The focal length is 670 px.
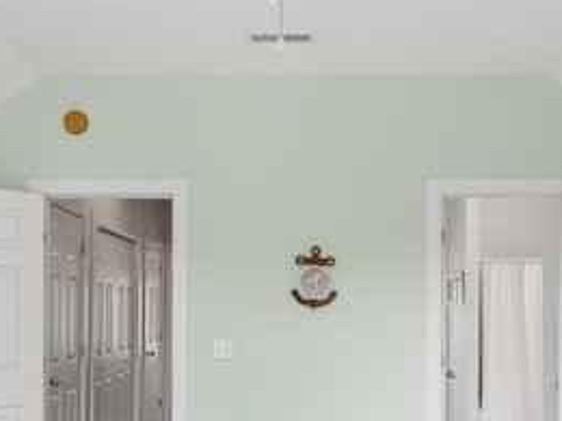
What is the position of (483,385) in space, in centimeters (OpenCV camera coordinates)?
(201, 175, 646)

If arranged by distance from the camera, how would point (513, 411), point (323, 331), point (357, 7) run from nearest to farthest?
1. point (357, 7)
2. point (323, 331)
3. point (513, 411)

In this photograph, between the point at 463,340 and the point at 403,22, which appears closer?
the point at 403,22

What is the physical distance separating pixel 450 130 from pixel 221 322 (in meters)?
1.68

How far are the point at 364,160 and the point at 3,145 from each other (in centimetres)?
204

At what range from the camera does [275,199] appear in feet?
12.5

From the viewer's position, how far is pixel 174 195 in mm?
3845

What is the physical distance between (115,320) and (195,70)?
2546 mm

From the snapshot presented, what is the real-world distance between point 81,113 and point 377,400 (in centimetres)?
231

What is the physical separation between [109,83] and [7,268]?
46.4 inches

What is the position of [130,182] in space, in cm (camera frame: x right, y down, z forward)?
(-84, -14, 385)

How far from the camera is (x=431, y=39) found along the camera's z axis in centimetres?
342

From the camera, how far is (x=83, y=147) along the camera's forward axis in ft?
12.8

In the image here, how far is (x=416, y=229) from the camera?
375cm

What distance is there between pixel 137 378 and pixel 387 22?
413cm

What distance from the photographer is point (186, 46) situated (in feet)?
11.6

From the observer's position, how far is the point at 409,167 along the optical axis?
12.5ft

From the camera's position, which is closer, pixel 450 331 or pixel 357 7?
pixel 357 7

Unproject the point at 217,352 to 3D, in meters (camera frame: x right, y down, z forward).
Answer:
(-0.36, 0.81, 3.71)

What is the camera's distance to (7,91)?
153 inches

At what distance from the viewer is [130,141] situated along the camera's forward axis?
3893 mm

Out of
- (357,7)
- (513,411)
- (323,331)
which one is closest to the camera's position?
(357,7)

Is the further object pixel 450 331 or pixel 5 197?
pixel 450 331
